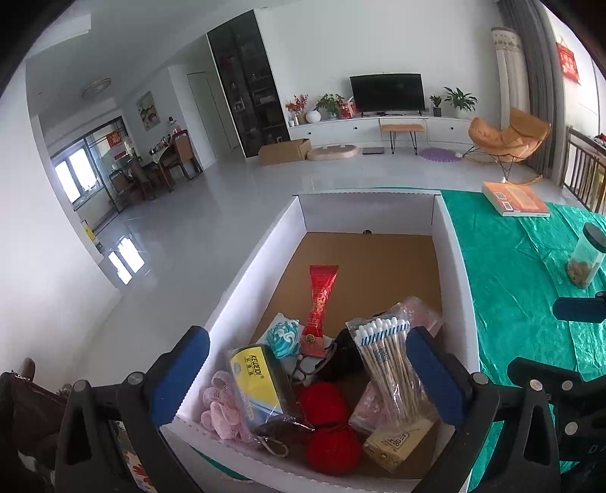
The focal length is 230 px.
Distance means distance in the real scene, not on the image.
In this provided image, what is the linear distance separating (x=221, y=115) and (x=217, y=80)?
2.650 feet

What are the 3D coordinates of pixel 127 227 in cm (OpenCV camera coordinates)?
(-274.1, -49.7, 281.2)

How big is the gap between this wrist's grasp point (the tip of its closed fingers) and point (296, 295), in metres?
0.281

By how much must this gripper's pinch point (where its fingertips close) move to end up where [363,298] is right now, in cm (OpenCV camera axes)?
(9.5, 2.9, 24.5)

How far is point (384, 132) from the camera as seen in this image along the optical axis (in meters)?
2.375

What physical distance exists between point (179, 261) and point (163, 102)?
3.491m

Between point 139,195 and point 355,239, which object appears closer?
point 355,239

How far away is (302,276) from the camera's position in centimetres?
44.1

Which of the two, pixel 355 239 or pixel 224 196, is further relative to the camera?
pixel 224 196

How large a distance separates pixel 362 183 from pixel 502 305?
5.971ft

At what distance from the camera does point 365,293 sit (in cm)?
38.0

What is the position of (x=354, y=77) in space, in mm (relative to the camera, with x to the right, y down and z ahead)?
(588, -2200, 2150)

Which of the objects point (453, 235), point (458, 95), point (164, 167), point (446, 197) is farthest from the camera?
point (164, 167)

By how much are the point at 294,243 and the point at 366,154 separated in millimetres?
2401

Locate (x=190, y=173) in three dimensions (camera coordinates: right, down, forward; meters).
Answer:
(-2.058, -1.540, 3.621)

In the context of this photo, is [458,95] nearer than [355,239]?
No

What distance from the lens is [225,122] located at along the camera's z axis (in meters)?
3.830

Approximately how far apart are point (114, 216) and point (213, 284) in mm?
3950

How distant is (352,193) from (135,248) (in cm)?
264.2

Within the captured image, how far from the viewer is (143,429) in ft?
0.131

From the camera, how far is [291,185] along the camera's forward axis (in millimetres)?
2229

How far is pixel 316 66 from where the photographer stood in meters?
2.181

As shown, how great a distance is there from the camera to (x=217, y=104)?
11.838 feet

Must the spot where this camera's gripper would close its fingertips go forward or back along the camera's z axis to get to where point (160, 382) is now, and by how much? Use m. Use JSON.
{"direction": "back", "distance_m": 0.070}

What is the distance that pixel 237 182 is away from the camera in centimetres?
269.8

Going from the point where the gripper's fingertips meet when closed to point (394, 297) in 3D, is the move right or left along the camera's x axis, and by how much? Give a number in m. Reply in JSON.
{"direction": "right", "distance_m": 0.146}

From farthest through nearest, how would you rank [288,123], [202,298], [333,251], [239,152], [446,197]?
[239,152], [288,123], [202,298], [446,197], [333,251]
